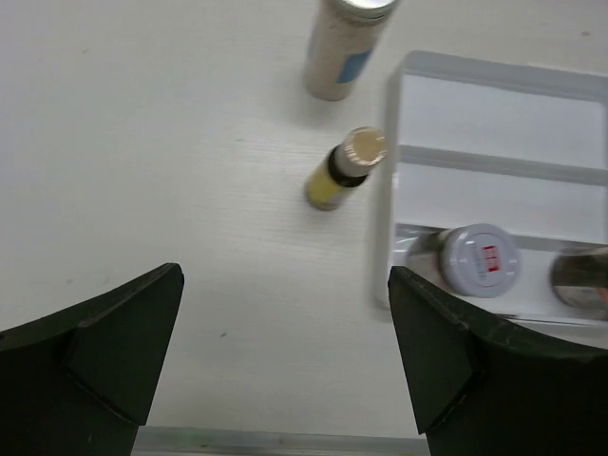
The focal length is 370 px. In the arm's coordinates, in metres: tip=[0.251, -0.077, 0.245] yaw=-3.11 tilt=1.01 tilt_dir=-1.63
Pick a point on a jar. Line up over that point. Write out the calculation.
Jar: at (349, 26)
Where the gripper would land: (261, 275)
Error right in the image ≈ 0.058 m
Error up in the image ≈ 0.185 m
Image right, in the arm's axes = (cos(yaw), sin(yaw)) = (cos(-3.11), sin(-3.11)) = (-1.000, -0.032)
Image up, in the arm's axes = (-sin(yaw), cos(yaw)) = (0.032, -1.000)
Move = error right × image right + error up × image up = 0.058 × (-1.000, -0.032) + 0.185 × (0.032, -1.000) = (-0.052, -0.187) m
Goal = tip + move = (0.251, -0.077) + (-0.052, -0.187) = (0.199, -0.264) m
Length of the move = √((-0.052)² + (-0.187)²) = 0.194 m
Already lined up (within 0.02 m)? 0.194 ≥ 0.02, so no
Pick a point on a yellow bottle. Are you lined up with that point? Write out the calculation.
Yellow bottle: at (347, 165)
Where the gripper would land: (261, 275)
Error right in the image ≈ 0.052 m
Error up in the image ≈ 0.075 m
Image right, in the arm's axes = (cos(yaw), sin(yaw)) = (cos(-3.11), sin(-3.11)) = (-1.000, -0.032)
Image up, in the arm's axes = (-sin(yaw), cos(yaw)) = (0.032, -1.000)
Move = error right × image right + error up × image up = 0.052 × (-1.000, -0.032) + 0.075 × (0.032, -1.000) = (-0.050, -0.077) m
Goal = tip + move = (0.251, -0.077) + (-0.050, -0.077) = (0.201, -0.154) m
Length of the move = √((-0.050)² + (-0.077)²) = 0.092 m
Lined up (within 0.02 m)? 0.092 ≥ 0.02, so no
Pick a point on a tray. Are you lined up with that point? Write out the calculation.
Tray: at (497, 142)
Where the gripper would land: (261, 275)
Error right in the image ≈ 0.263 m
Error up in the image ≈ 0.149 m
Image right, in the arm's axes = (cos(yaw), sin(yaw)) = (cos(-3.11), sin(-3.11)) = (-1.000, -0.032)
Image up, in the arm's axes = (-sin(yaw), cos(yaw)) = (0.032, -1.000)
Move = error right × image right + error up × image up = 0.263 × (-1.000, -0.032) + 0.149 × (0.032, -1.000) = (-0.258, -0.157) m
Goal = tip + move = (0.251, -0.077) + (-0.258, -0.157) = (-0.007, -0.234) m
Length of the move = √((-0.258)² + (-0.157)²) = 0.302 m
Lined up (within 0.02 m)? 0.302 ≥ 0.02, so no
